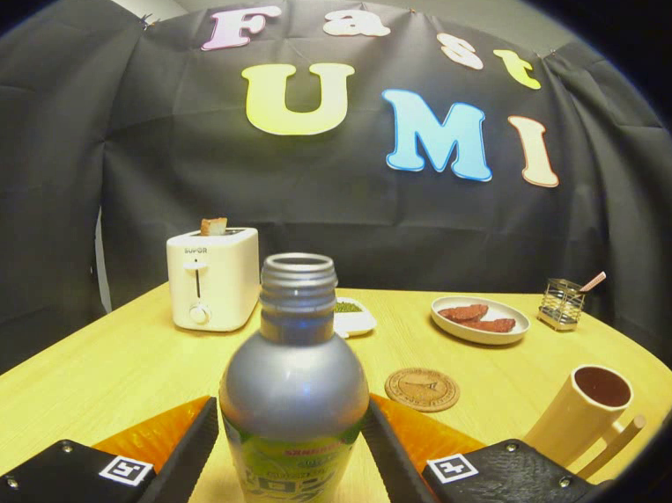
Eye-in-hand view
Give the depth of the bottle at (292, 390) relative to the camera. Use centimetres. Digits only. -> 8.5
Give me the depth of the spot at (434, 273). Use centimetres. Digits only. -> 77.1
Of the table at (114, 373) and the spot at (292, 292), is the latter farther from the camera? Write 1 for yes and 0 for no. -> 0
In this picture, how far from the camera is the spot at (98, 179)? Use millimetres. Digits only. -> 600
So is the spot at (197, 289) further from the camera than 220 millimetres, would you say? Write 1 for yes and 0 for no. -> 1
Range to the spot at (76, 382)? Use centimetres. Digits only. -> 19.8
